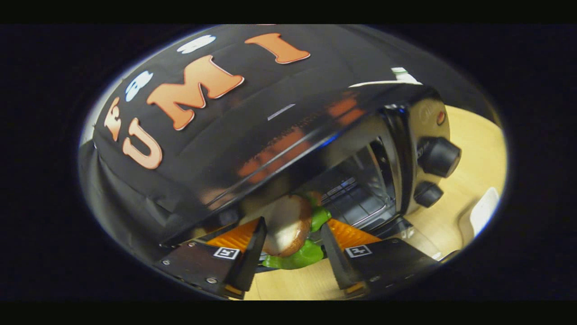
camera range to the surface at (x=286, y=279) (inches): 7
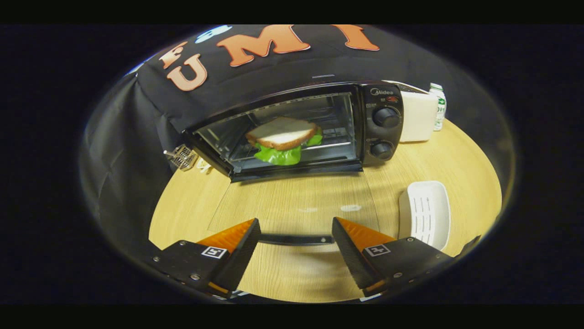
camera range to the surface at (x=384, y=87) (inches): 5
